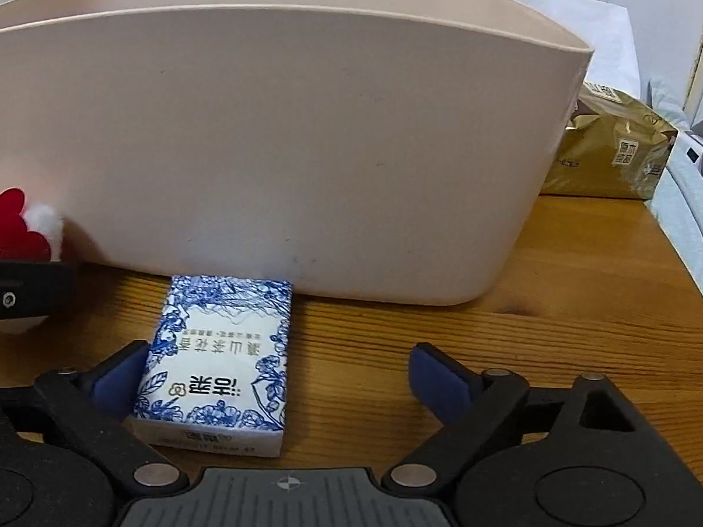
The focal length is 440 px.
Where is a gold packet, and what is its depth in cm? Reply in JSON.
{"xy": [614, 149], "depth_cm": 22.1}
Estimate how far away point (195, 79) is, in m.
0.11
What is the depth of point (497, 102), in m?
0.10
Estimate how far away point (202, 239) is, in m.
0.15
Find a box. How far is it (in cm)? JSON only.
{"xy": [212, 389], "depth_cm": 11.4}
